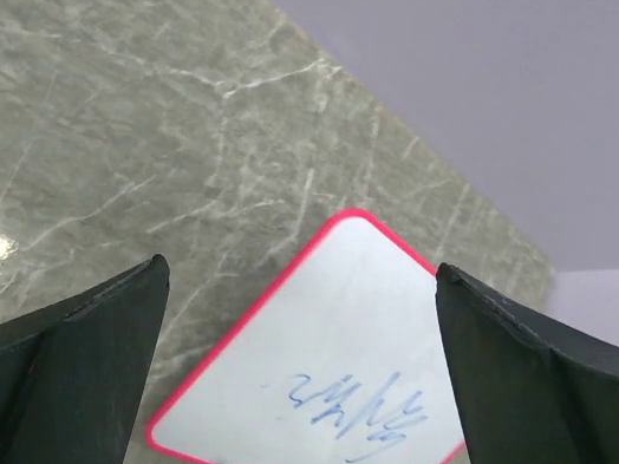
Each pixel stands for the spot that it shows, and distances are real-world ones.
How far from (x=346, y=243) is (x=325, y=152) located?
26.1 centimetres

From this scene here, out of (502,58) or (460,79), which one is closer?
(502,58)

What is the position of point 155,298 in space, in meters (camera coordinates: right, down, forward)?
(-0.045, 0.019, 0.138)

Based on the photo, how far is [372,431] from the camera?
49.1cm

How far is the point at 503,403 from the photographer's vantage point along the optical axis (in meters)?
0.10

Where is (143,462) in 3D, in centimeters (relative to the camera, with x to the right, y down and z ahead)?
(-15.2, 21.1, 43.1)

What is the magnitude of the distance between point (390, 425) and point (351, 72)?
0.47 m

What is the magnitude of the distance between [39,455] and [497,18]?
570 mm

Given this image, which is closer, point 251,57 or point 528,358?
point 528,358

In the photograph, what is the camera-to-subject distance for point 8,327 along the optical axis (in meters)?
0.09

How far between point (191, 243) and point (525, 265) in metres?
0.70

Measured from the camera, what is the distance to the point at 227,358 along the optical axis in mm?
391

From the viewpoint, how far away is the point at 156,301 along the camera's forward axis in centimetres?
14.0

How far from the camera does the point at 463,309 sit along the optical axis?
121 millimetres

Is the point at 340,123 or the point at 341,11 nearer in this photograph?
the point at 341,11

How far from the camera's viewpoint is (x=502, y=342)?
96 millimetres

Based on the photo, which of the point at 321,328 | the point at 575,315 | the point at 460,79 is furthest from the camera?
the point at 575,315

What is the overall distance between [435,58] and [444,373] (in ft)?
1.27

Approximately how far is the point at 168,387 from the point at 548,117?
1.896 feet

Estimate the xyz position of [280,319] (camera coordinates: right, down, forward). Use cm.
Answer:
(-2.4, 7.3, 39.0)

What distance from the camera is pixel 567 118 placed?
60.6 centimetres

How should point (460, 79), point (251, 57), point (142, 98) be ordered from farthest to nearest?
point (460, 79), point (251, 57), point (142, 98)

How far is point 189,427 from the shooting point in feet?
1.35
